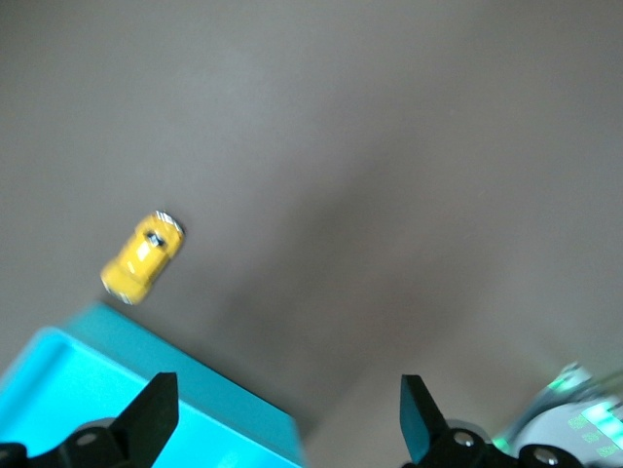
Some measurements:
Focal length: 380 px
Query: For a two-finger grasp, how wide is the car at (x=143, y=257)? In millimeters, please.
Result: 43 mm
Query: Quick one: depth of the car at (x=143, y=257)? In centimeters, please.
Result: 35.7 cm
